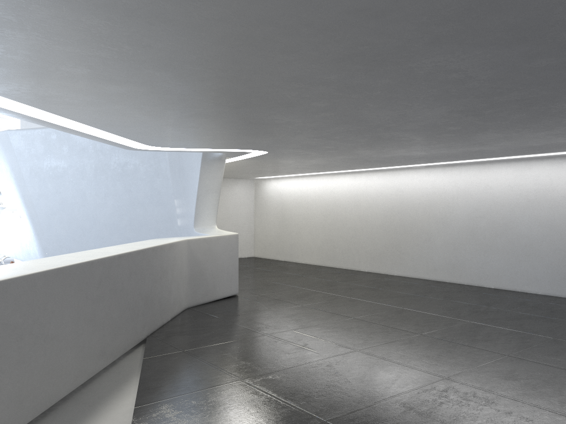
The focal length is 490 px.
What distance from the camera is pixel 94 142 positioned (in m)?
19.0

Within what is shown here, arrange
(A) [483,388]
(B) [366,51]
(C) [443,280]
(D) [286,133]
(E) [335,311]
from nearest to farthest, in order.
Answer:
(B) [366,51] < (A) [483,388] < (D) [286,133] < (E) [335,311] < (C) [443,280]

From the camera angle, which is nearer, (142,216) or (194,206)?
(194,206)

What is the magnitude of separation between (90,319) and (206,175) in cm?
781

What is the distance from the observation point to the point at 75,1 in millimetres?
3382

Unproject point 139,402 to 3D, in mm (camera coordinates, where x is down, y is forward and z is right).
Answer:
(2366, 6074, -1784)

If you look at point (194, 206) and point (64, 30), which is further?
point (194, 206)

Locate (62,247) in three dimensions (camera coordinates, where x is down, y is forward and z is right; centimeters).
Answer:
(144, 1980, -892)

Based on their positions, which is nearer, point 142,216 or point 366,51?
point 366,51

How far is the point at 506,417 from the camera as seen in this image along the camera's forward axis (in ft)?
18.6

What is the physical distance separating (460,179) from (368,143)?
6087 mm

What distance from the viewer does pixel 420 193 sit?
16.9 meters

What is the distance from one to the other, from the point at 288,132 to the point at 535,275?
901cm

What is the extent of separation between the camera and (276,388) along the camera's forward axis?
655 centimetres

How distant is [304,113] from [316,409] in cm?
428

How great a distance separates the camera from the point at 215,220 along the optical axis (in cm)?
1540

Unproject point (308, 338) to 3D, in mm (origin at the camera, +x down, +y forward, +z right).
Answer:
(2350, 9080, 476)

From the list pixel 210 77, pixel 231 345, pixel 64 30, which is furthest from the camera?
pixel 231 345

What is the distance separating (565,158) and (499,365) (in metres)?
8.19

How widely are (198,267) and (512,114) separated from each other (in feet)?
25.5

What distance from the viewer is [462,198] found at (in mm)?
15661

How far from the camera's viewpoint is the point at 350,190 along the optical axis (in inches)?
764

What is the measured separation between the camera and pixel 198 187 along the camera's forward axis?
14.6 m
